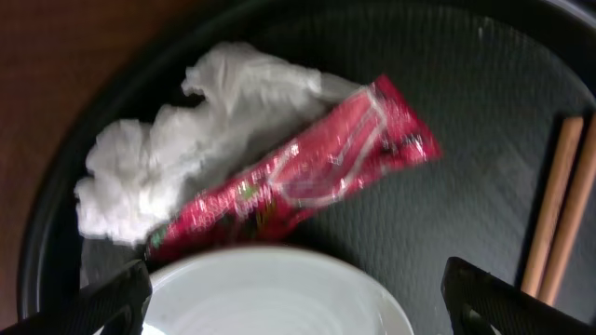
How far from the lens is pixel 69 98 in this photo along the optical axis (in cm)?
13.5

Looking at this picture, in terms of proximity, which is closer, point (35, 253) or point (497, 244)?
point (35, 253)

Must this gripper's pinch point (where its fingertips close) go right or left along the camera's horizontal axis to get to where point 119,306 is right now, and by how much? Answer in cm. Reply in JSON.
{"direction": "left", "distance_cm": 4.7}

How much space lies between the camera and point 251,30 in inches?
5.05

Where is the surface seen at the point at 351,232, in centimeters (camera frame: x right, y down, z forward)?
(2.9, 3.6, 16.8)

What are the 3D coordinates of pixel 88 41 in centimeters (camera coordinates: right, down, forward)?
(-9.1, -5.5, 13.0)

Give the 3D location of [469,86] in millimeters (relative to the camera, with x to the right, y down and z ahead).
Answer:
(87, -42, 152)

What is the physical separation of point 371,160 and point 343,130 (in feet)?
0.07

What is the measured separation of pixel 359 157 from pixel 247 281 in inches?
3.56

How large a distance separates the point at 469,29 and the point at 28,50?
19.9 centimetres

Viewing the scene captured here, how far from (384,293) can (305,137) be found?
105 mm

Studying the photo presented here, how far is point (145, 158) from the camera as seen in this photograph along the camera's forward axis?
0.395 feet

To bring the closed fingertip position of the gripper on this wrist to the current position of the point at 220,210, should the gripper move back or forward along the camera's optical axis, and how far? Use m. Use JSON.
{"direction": "forward", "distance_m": 0.045}

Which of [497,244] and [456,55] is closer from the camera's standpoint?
[456,55]

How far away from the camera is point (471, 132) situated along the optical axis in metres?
0.16

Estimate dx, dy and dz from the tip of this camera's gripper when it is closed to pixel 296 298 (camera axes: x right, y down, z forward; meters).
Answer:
(0.000, 0.040, 0.076)

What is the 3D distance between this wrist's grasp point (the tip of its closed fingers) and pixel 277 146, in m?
0.06

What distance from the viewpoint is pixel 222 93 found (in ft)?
0.39

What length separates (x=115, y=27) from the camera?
0.425 feet

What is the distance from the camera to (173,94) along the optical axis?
0.13 metres

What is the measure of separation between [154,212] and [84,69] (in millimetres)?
71

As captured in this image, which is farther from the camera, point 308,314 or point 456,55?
point 308,314

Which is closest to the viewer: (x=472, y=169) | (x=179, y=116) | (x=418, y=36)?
(x=179, y=116)

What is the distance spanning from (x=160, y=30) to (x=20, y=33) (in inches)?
2.24

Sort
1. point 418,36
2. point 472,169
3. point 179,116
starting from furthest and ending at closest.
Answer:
point 472,169
point 418,36
point 179,116

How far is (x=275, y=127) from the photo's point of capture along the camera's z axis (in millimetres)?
126

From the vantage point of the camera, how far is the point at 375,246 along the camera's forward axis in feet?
0.57
